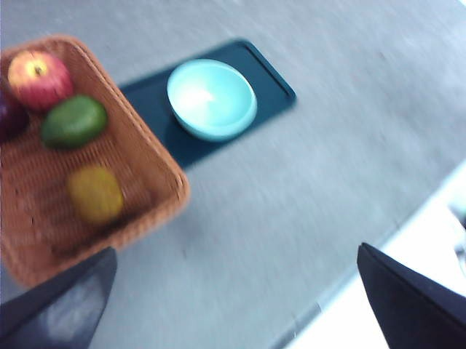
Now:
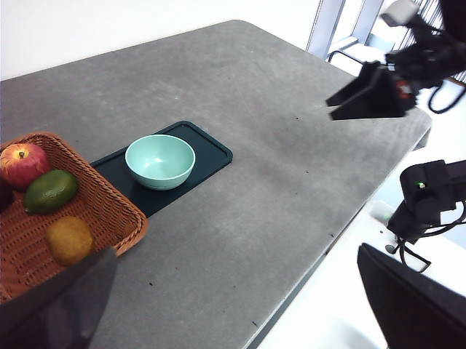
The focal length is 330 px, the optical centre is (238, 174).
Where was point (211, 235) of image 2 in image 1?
[258, 203]
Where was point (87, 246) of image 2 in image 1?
[116, 206]
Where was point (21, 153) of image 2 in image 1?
[37, 69]
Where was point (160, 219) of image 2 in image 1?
[201, 173]
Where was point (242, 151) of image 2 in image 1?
[307, 94]
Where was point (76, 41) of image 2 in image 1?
out of view
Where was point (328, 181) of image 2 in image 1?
[404, 151]
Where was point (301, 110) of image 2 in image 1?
[388, 43]
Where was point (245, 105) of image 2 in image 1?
[319, 26]
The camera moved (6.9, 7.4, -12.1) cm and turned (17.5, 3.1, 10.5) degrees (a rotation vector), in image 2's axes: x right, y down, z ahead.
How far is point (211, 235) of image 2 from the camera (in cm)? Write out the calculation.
In image 1: (258, 203)
Lens distortion: small
Corrected for the turn = (258, 203) rotated by (-17.5, -3.1, -10.5) degrees = (256, 307)
Shift in y = 307 - 235 = 72 px
Pixels from centre = 307 - 174 = 133 px
Depth = (focal length × move down - pixels from centre × move ahead) / shift = (330 × 7.4 - 133 × (-12.1)) / 72 = (2442 - (-1609.3)) / 72 = 4051.3 / 72 = 56.3 cm
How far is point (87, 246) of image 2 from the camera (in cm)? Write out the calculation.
In image 1: (116, 206)
Lens distortion: small
Corrected for the turn = (116, 206) rotated by (-17.5, -3.1, -10.5) degrees = (101, 343)
Shift in y = 343 - 246 = 97 px
Pixels from centre = 343 - 174 = 169 px
Depth = (focal length × move down - pixels from centre × move ahead) / shift = (330 × 7.4 - 169 × (-12.1)) / 97 = (2442 - (-2044.9)) / 97 = 4486.9 / 97 = 46.3 cm
